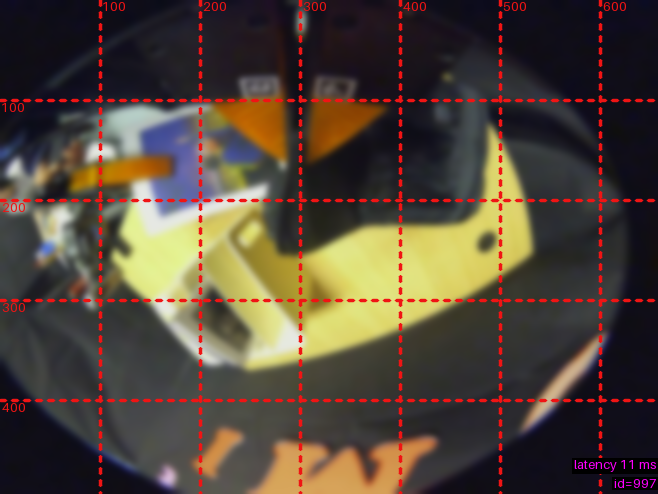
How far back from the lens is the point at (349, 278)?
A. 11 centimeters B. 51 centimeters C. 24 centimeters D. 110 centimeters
B
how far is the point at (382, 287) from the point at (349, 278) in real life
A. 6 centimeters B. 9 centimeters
B
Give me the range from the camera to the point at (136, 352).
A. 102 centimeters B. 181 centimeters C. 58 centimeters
C
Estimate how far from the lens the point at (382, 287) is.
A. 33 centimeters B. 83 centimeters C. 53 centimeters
C
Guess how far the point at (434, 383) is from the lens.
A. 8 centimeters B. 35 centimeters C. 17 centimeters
B
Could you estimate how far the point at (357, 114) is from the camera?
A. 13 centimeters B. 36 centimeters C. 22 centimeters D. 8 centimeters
D
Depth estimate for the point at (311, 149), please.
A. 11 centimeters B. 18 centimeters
A
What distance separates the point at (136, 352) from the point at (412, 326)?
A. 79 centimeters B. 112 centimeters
B
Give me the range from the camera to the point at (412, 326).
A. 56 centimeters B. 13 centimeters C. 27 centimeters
A
